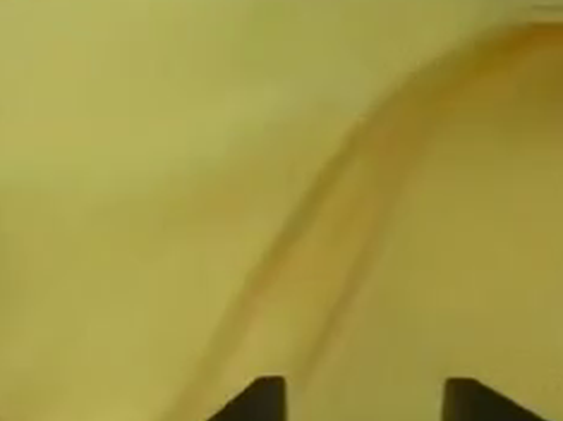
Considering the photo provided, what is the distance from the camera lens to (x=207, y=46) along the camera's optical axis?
19.6 centimetres

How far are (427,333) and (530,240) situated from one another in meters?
0.029

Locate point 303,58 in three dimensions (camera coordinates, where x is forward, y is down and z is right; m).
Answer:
(0.188, -0.036, 0.005)

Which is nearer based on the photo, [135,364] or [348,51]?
[135,364]

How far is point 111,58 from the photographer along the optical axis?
7.87 inches

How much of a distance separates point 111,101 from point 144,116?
1.1cm

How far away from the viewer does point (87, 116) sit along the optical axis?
0.193m

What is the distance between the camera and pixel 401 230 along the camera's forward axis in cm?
16.1

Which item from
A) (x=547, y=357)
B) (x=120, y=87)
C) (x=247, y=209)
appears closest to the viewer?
(x=547, y=357)

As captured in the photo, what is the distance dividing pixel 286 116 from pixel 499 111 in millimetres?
47

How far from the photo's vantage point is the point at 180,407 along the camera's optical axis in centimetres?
15.2

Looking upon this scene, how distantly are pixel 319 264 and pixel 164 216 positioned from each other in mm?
38

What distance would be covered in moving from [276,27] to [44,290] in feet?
0.274

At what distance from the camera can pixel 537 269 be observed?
0.151 m

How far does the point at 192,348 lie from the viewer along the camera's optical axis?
0.158 metres

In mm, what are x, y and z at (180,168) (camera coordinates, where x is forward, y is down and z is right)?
(179, -9, -23)

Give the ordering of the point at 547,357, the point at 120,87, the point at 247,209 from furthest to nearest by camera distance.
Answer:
the point at 120,87 → the point at 247,209 → the point at 547,357

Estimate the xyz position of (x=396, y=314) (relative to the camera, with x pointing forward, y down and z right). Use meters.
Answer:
(0.152, 0.021, 0.023)

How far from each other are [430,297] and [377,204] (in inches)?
0.95

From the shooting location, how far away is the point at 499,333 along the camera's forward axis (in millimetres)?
146

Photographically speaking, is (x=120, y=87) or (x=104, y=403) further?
(x=120, y=87)

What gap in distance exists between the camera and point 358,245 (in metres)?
0.161

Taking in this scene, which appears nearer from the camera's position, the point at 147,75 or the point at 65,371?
the point at 65,371
